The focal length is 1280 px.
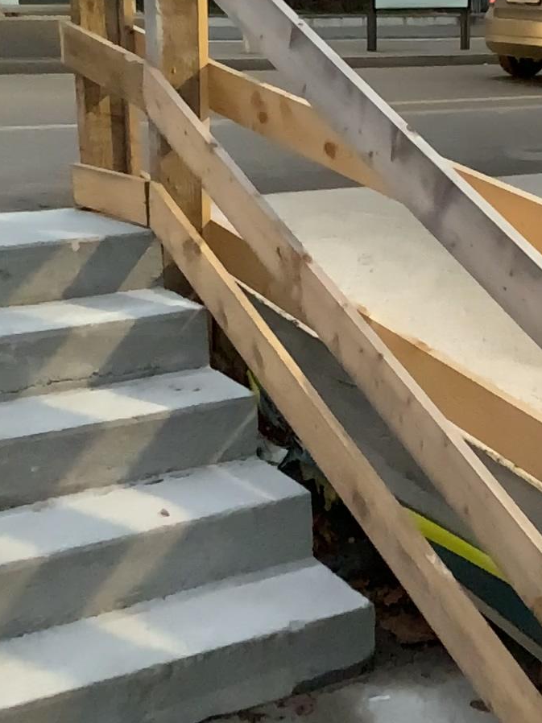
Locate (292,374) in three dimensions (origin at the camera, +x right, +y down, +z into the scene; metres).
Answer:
(0.05, 0.03, 3.10)

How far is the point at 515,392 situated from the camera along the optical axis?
278cm

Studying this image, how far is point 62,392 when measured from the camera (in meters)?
3.18

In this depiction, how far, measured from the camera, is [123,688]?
2604mm

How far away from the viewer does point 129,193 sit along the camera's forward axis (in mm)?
3928

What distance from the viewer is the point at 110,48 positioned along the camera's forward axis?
12.8 feet

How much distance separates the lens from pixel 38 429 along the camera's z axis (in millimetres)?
3034

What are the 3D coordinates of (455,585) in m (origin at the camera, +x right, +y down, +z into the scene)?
(0.38, 0.46, 2.64)

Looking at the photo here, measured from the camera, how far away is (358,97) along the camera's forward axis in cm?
256

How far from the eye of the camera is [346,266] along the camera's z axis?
12.0ft

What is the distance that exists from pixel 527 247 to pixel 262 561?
3.66 feet

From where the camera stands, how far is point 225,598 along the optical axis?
2.89 metres

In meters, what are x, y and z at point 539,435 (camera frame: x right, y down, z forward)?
(0.54, 0.15, 2.56)
